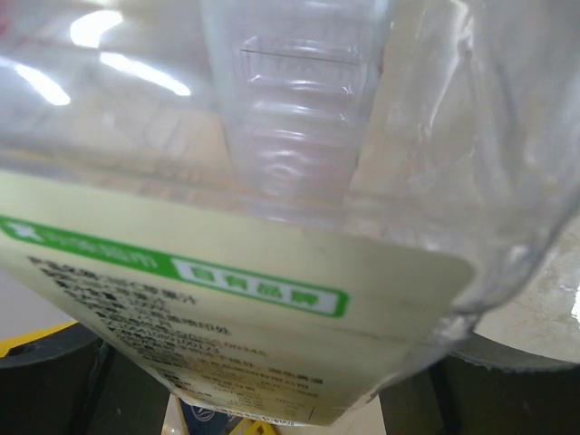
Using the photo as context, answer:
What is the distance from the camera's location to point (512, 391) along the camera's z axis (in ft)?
0.157

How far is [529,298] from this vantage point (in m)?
0.238

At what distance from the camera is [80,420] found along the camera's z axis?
0.071 m

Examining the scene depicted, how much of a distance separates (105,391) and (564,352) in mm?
273

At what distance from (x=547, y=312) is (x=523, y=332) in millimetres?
21

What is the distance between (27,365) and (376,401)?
12.26 inches

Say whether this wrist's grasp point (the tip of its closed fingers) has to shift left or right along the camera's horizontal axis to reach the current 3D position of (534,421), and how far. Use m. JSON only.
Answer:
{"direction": "right", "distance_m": 0.041}

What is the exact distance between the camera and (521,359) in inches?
2.49

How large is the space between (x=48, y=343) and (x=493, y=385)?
86 mm

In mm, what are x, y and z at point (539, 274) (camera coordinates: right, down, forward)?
(162, 36, 232)

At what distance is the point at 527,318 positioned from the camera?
24.0 cm

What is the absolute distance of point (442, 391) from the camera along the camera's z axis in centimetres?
7.0

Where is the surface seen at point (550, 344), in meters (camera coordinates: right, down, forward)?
(0.172, 0.084, 0.236)

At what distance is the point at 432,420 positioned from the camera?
7.4cm

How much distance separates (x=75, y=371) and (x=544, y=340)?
276 millimetres

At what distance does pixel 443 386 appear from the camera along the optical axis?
70 millimetres

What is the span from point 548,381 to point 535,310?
0.238 m

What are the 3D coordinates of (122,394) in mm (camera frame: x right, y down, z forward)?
(-44, 44, 88)

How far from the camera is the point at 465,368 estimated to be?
6.2 cm

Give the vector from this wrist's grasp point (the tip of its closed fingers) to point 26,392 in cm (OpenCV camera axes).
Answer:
(-3.5, 0.3, -9.2)
